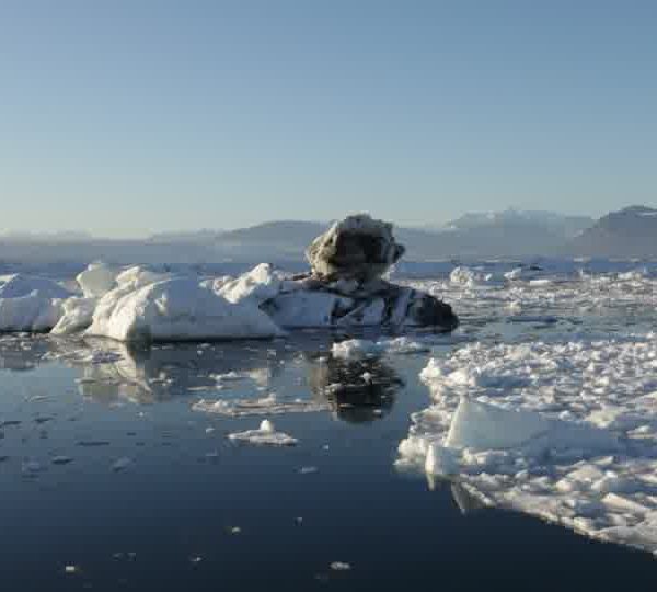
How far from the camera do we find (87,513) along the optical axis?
529 cm

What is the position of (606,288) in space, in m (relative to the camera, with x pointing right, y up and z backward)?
(12.66, 0.32, -34.62)

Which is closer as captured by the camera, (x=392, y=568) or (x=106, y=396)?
(x=392, y=568)

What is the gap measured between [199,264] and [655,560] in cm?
7184

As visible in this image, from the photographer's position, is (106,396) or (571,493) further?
(106,396)

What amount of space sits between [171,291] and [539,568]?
11881 mm

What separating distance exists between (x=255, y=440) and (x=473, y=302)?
2145cm

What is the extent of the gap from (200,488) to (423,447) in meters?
1.96

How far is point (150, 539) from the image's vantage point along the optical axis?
4879 millimetres

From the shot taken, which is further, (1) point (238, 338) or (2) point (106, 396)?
(1) point (238, 338)

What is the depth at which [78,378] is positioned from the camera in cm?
1079

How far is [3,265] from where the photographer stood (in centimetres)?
6875

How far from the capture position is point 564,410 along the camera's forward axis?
7875 mm

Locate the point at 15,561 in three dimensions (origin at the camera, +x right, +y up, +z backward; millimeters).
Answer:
(-1874, -1592, -4551)

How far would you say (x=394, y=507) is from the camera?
17.6 ft

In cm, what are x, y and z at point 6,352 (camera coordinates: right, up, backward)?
(-602, -105, -1418)

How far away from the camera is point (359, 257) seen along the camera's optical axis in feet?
64.7

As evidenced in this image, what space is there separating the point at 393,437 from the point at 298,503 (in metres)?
2.00

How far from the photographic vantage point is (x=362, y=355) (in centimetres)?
1301

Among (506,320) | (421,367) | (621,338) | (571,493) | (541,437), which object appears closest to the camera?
(571,493)

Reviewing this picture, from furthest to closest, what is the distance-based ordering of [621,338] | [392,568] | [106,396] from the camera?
[621,338]
[106,396]
[392,568]

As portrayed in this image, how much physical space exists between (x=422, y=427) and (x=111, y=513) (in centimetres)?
330

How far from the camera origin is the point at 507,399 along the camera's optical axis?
8469 millimetres
